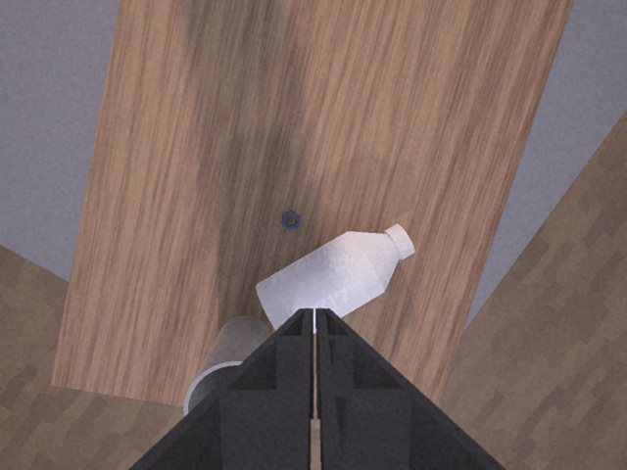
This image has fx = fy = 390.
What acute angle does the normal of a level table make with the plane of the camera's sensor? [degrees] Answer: 78
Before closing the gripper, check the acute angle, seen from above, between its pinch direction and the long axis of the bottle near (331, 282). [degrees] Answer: 29
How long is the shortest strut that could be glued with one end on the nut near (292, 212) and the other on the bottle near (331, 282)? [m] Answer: 0.03
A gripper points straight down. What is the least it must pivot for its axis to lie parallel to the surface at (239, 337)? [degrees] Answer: 6
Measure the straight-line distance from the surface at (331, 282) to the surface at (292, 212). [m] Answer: 0.08
